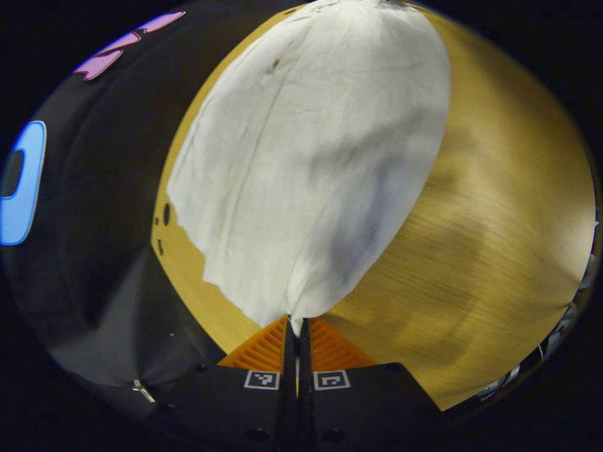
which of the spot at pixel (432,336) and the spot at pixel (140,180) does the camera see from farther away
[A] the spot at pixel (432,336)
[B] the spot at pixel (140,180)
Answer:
B
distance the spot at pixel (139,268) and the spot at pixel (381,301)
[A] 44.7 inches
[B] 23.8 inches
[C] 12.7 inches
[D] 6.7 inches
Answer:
B
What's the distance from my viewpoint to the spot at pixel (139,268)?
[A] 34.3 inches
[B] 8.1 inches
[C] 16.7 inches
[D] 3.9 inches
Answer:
C
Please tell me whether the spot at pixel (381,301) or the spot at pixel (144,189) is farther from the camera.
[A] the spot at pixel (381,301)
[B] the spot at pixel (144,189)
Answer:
B
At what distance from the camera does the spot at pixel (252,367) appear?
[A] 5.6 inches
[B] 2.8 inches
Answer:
B
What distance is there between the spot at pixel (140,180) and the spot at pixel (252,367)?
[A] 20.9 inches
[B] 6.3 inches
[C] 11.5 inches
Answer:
A
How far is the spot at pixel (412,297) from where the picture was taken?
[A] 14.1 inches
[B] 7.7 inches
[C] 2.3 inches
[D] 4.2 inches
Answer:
D
